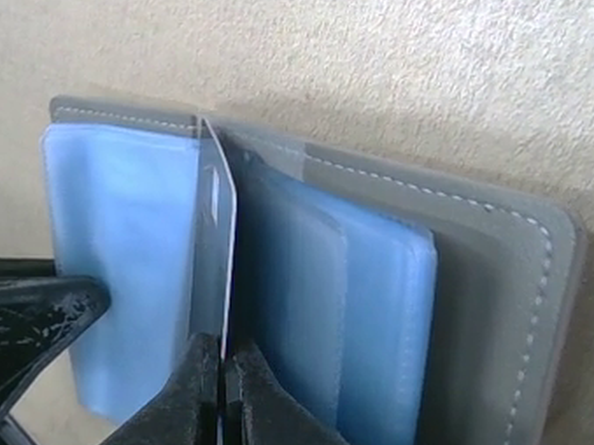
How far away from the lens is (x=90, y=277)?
0.621 feet

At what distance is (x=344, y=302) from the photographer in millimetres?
120

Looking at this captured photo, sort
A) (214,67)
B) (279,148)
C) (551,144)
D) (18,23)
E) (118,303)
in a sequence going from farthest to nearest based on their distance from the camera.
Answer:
(18,23) → (118,303) → (214,67) → (279,148) → (551,144)

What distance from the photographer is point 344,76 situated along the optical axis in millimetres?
142

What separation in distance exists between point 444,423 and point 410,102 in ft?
0.19

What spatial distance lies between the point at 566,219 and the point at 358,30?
57mm

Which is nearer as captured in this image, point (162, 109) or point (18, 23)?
point (162, 109)

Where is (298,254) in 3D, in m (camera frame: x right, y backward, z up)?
(0.000, -0.131, -0.006)

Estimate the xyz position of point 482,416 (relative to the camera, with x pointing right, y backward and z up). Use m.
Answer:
(0.030, -0.114, -0.032)

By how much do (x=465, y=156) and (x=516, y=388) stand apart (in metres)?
0.04

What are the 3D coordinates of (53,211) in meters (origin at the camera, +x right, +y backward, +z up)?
(-0.068, -0.187, 0.003)

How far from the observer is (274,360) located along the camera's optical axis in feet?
0.46

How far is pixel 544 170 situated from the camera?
119 mm

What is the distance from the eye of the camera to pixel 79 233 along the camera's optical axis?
0.614 ft

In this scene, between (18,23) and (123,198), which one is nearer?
(123,198)

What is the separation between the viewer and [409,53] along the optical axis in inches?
5.19

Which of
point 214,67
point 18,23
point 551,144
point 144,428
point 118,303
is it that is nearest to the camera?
point 144,428

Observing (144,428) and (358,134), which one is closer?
(144,428)

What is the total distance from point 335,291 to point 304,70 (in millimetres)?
52

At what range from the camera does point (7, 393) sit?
0.18m

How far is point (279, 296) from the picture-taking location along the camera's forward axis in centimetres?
13.8

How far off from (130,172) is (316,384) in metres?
0.08

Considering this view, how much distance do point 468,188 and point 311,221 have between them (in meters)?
0.03
